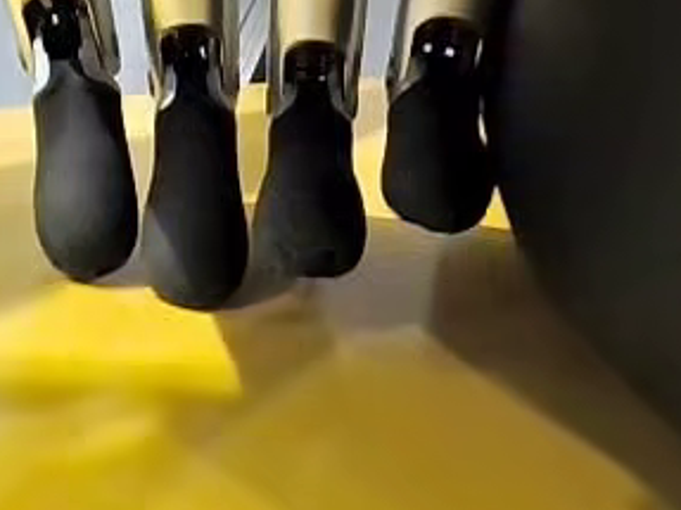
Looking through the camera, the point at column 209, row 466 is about 8 cm away.
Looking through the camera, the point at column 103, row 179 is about 11 cm away.
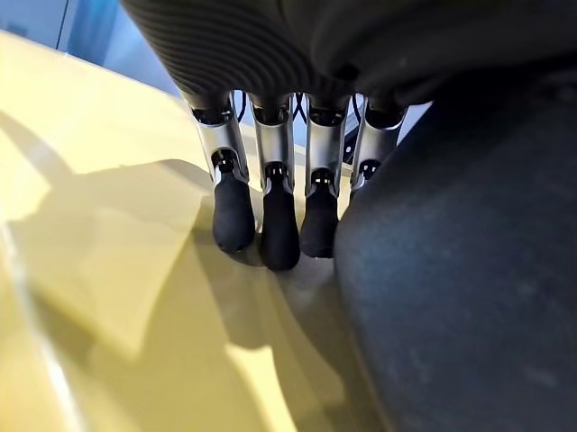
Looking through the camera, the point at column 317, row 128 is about 12 cm away.
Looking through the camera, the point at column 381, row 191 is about 7 cm away.
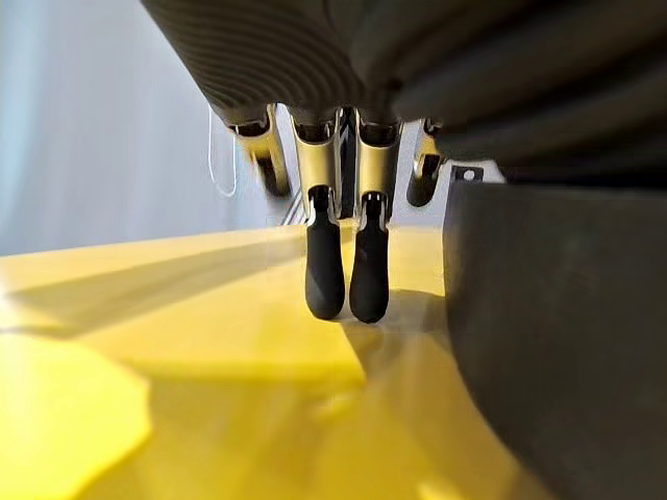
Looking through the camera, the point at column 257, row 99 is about 8 cm away.
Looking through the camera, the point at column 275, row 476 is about 6 cm away.
